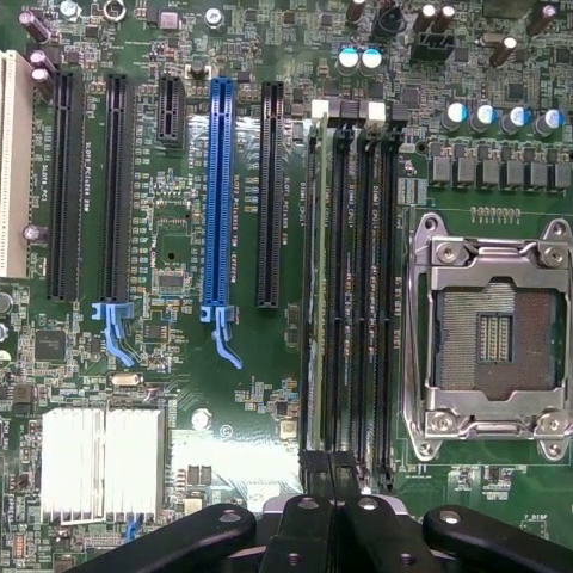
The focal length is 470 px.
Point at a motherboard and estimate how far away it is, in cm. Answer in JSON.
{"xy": [244, 239], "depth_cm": 19.3}
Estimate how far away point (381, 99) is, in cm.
19.7
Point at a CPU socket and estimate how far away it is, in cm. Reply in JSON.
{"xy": [496, 358], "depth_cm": 19.6}
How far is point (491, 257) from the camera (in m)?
0.193
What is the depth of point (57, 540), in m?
0.187
